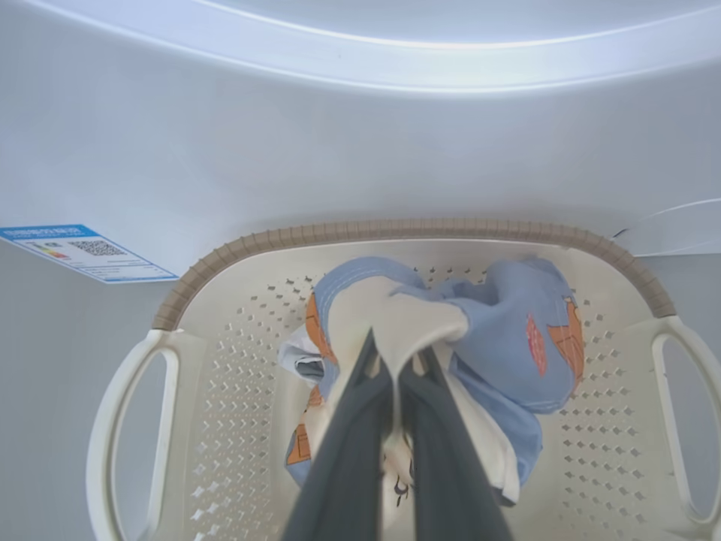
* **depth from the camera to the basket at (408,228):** 8.9 in
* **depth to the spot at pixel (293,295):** 10.7 in
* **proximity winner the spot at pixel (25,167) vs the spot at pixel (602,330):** the spot at pixel (25,167)
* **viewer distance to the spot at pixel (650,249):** 13.0 in
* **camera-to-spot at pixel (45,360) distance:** 14.9 in
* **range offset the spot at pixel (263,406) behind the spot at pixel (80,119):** 4.6 in
